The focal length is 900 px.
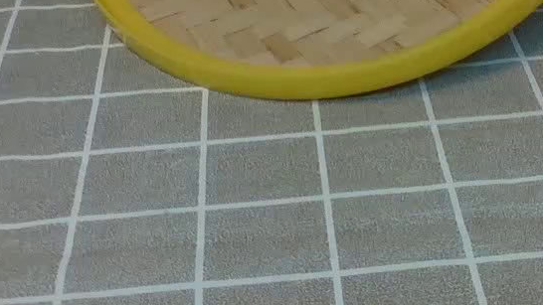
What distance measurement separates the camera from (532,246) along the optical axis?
1.027ft

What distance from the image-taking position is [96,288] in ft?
1.04

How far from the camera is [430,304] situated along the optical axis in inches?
11.72

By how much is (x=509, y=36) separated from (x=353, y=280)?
167 mm

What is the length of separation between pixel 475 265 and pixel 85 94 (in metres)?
0.19

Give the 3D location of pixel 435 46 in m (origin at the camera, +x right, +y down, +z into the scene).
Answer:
(0.069, -0.045, 0.376)

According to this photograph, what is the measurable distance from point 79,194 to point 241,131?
70 mm

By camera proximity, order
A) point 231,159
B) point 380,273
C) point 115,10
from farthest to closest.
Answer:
point 115,10, point 231,159, point 380,273

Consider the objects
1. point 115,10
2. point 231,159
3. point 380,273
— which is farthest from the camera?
point 115,10

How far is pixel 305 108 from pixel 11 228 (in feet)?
0.42

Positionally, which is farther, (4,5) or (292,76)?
(4,5)

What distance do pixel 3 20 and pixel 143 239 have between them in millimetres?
183

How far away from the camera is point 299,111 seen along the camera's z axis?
0.39m

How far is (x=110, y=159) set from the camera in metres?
0.37

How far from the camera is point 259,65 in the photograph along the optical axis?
1.312 ft

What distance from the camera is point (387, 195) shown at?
0.34 metres

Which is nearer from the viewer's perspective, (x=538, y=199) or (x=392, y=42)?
(x=538, y=199)

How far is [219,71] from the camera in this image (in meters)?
0.40

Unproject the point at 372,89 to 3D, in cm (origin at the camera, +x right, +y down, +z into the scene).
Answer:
(4.4, -2.7, 39.0)

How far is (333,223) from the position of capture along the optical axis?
0.33 meters

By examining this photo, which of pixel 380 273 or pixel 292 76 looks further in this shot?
pixel 292 76

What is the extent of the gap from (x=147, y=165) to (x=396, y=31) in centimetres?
12.5

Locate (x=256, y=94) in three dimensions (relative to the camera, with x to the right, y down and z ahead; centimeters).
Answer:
(-0.7, -2.5, 39.3)
